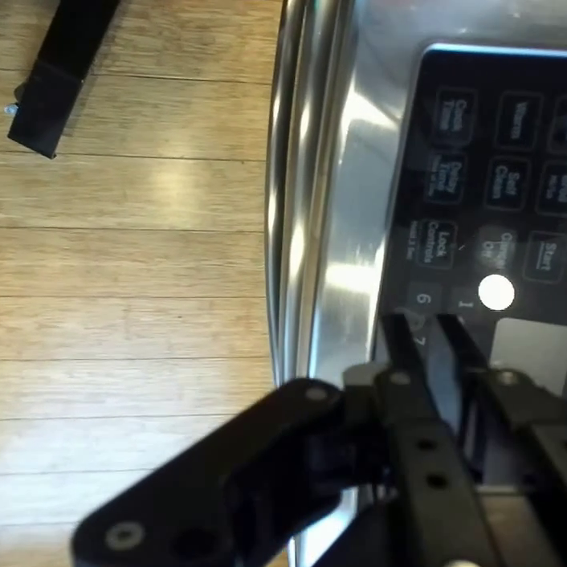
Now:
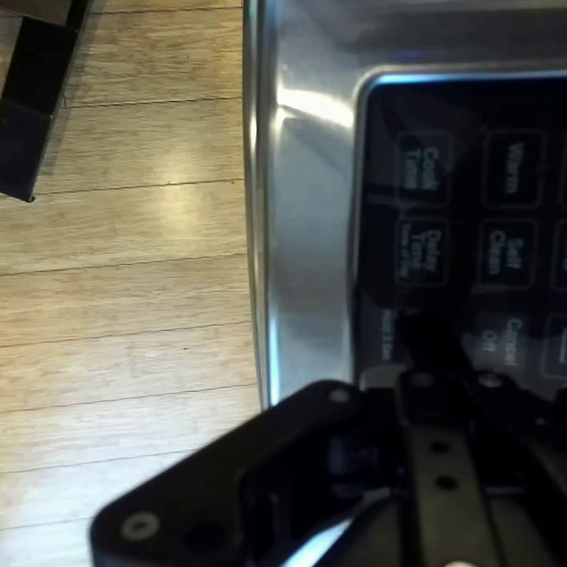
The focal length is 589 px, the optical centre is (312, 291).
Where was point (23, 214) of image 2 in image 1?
[39, 171]
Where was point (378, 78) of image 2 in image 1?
[430, 44]
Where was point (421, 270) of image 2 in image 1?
[443, 191]
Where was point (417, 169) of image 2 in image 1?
[450, 115]
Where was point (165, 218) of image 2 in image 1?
[174, 190]
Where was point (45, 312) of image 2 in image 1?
[49, 268]
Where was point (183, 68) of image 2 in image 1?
[208, 50]
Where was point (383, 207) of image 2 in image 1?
[422, 143]
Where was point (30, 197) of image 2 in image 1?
[52, 154]
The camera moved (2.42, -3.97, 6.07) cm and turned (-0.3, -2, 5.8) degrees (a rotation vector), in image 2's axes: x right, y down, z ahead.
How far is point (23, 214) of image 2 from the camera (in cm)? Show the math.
Same point in image 1: (39, 171)
Lens distortion: small
Without the rotation = (39, 171) rotated by (0.3, 2, -5.8) degrees = (53, 196)
Shift in x = 53 − 23 = 30 px
Pixels from centre = 53 − 312 = -259 px
Depth = (focal length × move right − pixels from centre × move ahead) / shift = (589 × 2.42 − (-259) × 6.07) / 30 = (1425.38 − (-1572.13)) / 30 = 2997.51 / 30 = 99.9 cm
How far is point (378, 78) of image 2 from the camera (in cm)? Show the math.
Same point in image 1: (430, 44)
Lens distortion: small
Without the rotation = (430, 44) rotated by (0.3, 2, -5.8) degrees = (426, 27)
Shift in y = 27 − 78 = -51 px
Pixels from centre = 27 − 291 = -264 px
Depth = (focal length × move down − pixels from centre × move ahead) / shift = (589 × (-3.97) − (-264) × 6.07) / (-51) = (-2338.33 − (-1602.48)) / (-51) = -735.85 / (-51) = 14.4 cm
